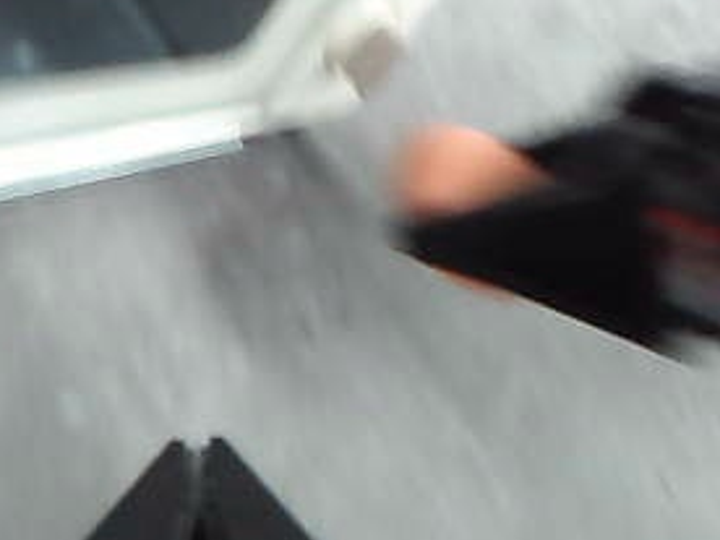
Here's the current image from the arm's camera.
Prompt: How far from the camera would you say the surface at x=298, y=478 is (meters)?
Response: 0.451 m.

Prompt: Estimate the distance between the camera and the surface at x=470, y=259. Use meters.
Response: 0.410 m.

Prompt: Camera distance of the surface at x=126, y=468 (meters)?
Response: 0.410 m.

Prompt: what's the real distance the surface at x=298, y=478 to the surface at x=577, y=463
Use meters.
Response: 0.153 m.

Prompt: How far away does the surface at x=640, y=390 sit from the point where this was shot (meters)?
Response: 0.611 m.

